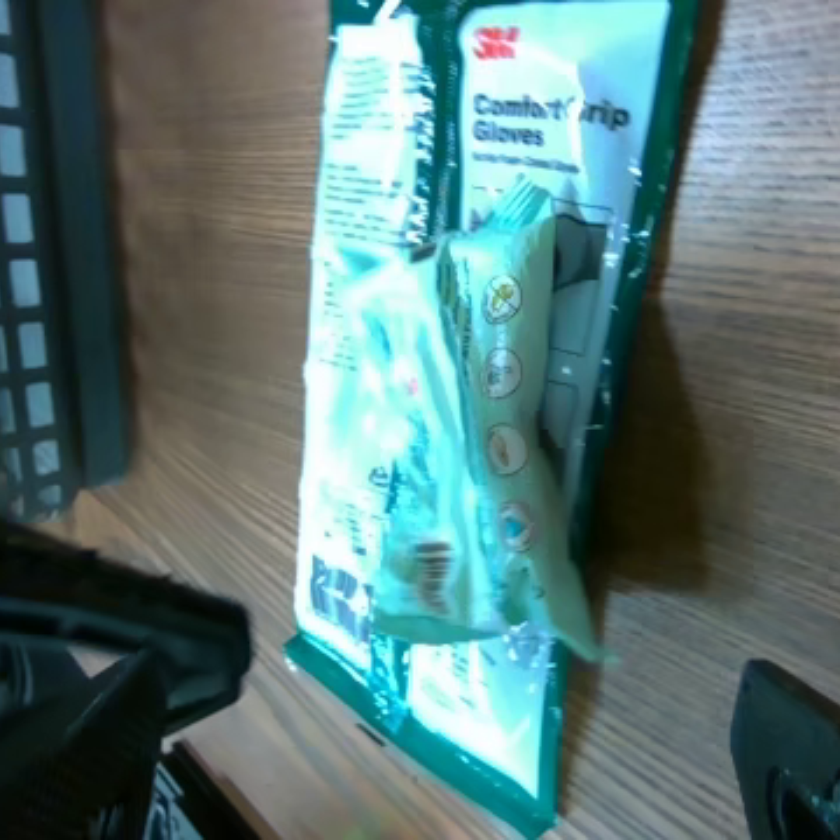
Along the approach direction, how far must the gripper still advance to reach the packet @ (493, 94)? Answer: About 15.1 centimetres along the axis.
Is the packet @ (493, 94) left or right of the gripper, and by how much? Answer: My estimate is 1.2 centimetres to the right.
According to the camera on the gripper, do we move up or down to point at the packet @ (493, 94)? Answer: Direction: up.
